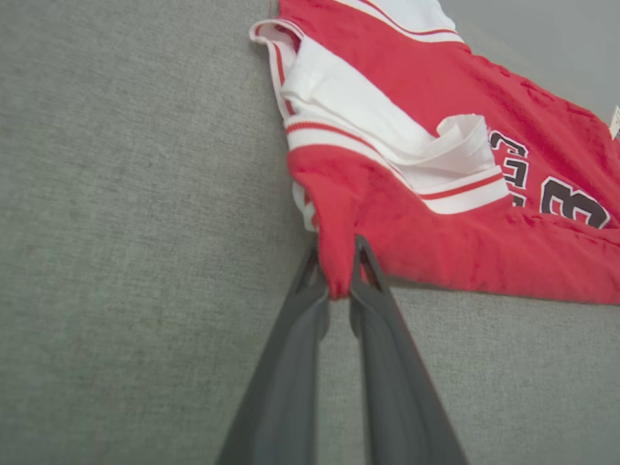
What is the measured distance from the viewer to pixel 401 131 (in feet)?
0.544

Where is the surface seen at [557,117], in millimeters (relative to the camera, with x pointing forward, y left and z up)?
(281, -244, 115)

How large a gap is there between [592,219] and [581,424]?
0.157 meters

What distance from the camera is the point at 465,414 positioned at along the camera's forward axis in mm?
147

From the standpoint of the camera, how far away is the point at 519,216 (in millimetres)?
193

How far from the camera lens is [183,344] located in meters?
0.125

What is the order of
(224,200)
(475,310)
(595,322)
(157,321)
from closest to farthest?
(157,321) < (224,200) < (475,310) < (595,322)

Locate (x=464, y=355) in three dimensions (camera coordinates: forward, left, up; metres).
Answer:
(0.160, -0.081, -0.065)

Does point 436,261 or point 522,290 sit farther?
point 522,290

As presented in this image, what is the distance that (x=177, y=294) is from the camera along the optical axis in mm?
130

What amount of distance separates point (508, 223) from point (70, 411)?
226 millimetres

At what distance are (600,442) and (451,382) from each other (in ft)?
0.382

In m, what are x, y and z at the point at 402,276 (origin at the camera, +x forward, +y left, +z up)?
(0.154, -0.046, -0.022)

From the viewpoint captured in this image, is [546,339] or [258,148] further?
[546,339]

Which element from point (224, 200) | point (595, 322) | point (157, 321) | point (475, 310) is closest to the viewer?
point (157, 321)

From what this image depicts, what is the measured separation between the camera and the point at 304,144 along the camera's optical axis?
0.401 ft

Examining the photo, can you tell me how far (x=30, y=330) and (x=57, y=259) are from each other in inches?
0.96

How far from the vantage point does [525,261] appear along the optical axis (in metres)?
0.177

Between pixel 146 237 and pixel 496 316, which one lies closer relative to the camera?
pixel 146 237

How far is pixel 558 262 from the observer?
0.189m

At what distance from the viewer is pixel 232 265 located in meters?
0.139

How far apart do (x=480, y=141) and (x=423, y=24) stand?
0.150 m

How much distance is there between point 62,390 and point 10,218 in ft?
0.204
